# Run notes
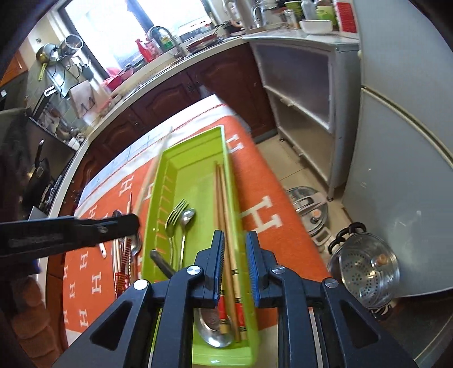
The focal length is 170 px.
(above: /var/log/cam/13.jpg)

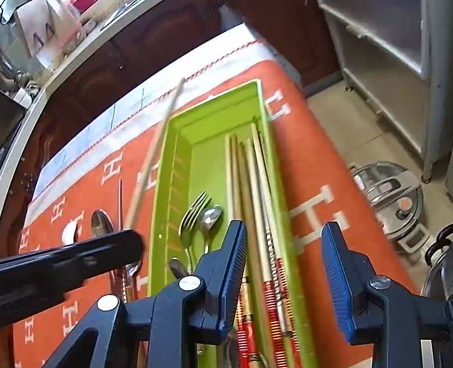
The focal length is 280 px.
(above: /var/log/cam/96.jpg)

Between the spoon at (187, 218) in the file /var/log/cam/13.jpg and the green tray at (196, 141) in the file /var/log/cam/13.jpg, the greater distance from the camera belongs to the green tray.
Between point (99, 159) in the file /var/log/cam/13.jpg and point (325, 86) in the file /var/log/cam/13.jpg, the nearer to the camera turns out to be point (325, 86) in the file /var/log/cam/13.jpg.
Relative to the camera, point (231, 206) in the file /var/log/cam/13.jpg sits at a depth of seventeen centimetres.
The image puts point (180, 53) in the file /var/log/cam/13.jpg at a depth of ninety-two centimetres.
